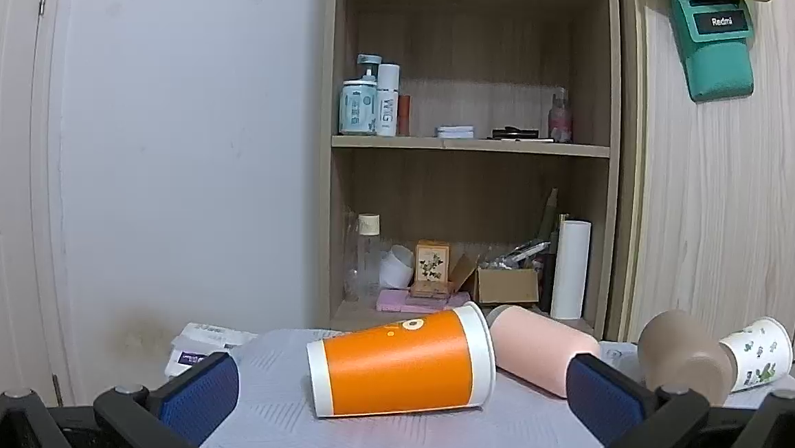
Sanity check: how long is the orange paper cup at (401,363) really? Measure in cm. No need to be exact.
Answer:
14 cm
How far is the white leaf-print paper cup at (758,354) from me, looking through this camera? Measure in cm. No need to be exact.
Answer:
39 cm
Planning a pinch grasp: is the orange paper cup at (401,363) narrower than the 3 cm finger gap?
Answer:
no
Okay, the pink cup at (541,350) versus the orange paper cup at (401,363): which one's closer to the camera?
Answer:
the orange paper cup
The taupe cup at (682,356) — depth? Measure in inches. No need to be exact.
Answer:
14 in
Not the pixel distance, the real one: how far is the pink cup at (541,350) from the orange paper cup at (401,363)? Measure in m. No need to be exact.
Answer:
0.14 m
